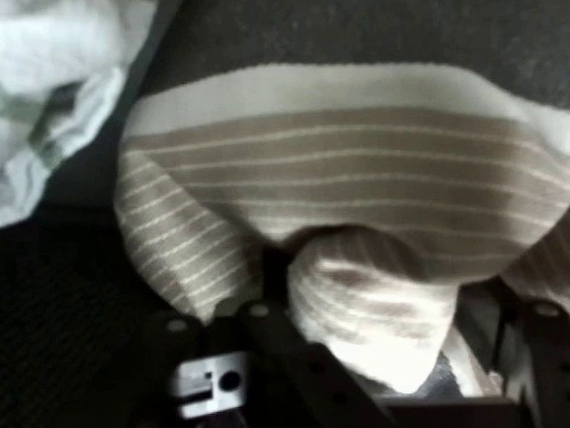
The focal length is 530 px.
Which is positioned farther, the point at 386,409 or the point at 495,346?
the point at 495,346

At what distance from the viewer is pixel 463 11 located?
0.100 meters

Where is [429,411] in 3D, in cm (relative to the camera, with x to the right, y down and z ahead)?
(2.6, 3.5, 9.4)

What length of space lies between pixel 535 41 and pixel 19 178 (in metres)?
0.101

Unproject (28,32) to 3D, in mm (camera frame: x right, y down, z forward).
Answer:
(-37, -26, 75)

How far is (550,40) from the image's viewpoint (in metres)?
0.100

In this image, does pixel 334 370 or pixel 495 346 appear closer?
pixel 334 370

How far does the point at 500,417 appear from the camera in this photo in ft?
0.304

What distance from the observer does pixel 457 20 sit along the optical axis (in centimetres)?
10.0

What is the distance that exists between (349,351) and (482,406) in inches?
1.50

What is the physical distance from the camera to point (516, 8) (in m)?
0.099

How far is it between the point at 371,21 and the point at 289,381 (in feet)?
0.226

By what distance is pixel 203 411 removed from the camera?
0.381ft

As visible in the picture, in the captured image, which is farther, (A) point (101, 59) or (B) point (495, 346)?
(B) point (495, 346)

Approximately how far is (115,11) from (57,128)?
25 mm

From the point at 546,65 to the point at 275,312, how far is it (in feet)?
0.250

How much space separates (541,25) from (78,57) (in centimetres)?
8.3

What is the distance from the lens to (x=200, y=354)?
0.113m

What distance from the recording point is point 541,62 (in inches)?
3.99

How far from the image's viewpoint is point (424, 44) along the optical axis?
102mm

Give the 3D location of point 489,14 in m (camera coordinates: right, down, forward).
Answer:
(0.038, -0.037, 0.100)
